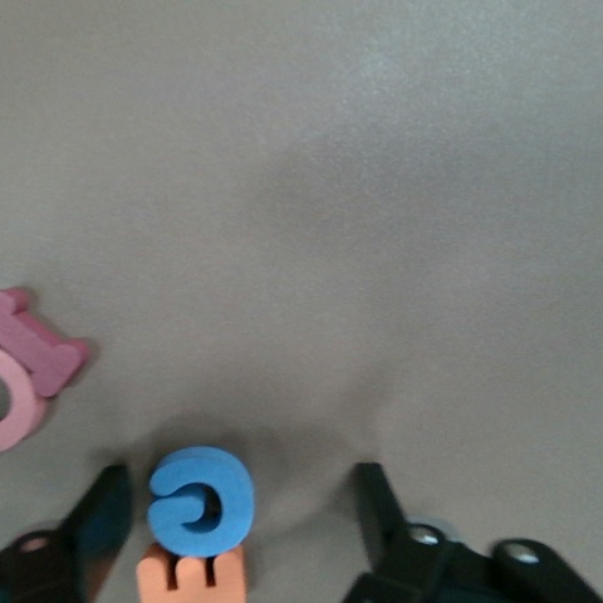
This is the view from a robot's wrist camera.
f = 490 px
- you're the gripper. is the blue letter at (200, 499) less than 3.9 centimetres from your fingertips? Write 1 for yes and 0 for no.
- 1
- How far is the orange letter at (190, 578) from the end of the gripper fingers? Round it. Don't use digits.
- three centimetres
